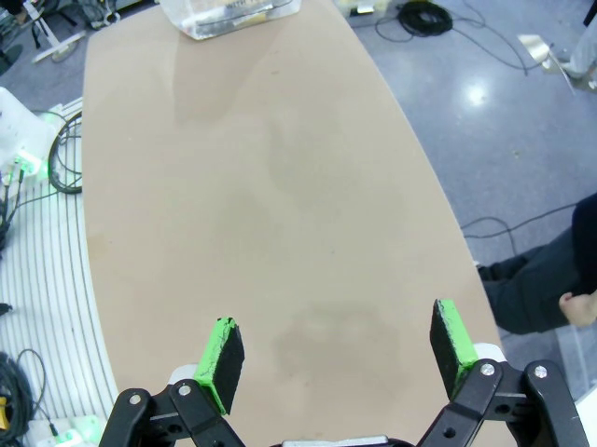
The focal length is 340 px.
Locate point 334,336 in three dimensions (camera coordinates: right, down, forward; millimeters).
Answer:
(49, 150, 459)

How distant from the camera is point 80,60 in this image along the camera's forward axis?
1.758 m

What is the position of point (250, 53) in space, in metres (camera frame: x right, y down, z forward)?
(-0.097, -0.351, 0.604)

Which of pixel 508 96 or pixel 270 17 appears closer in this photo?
pixel 270 17

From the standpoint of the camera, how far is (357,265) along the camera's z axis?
1.596 ft

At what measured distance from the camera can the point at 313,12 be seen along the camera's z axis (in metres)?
0.639

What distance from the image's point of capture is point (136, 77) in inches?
23.53

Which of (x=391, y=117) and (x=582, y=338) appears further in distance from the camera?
(x=582, y=338)

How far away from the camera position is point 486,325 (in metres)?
0.456

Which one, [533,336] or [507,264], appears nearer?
[507,264]

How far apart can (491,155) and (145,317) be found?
5.599 feet

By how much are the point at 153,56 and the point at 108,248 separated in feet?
1.379

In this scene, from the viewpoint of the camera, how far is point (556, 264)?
69.8cm

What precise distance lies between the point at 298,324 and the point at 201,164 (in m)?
0.298

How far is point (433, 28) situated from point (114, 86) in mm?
1958

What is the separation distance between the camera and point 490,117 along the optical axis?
159.3cm

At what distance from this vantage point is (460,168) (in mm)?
1515

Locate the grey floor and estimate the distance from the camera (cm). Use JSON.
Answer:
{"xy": [504, 103], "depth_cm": 162.1}
